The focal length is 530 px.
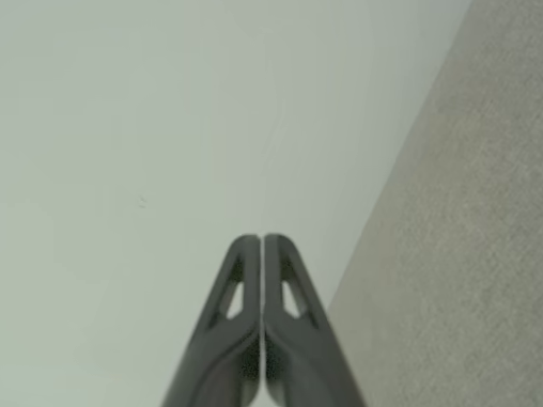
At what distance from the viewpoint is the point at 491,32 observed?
318mm

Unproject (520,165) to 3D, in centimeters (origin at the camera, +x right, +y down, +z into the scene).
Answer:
(12.1, -1.9, 25.8)

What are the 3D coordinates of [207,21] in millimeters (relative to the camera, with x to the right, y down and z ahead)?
(-72, -205, 592)

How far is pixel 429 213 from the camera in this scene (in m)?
0.346

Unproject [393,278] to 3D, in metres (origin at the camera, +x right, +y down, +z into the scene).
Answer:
(0.088, 0.054, 0.380)

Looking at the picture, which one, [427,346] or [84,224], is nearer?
[427,346]

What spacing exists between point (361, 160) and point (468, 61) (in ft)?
1.120

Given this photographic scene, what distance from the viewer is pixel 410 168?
393 mm

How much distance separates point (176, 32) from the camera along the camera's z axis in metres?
0.599

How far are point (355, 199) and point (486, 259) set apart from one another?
1.464 feet

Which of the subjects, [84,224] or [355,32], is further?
[84,224]

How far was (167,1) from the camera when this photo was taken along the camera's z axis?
1.903 feet

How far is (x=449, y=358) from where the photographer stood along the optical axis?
281mm

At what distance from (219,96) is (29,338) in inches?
22.22

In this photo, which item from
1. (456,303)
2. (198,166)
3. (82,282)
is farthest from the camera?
(82,282)

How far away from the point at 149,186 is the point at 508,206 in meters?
0.535

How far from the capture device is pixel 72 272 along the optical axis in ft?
2.630

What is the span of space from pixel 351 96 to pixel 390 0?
0.114 metres

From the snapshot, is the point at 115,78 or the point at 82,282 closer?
the point at 115,78

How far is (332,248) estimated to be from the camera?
76.1 centimetres

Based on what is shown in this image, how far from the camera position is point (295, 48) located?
60.5 cm

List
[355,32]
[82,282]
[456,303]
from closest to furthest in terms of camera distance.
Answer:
1. [456,303]
2. [355,32]
3. [82,282]

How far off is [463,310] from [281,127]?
41.9cm
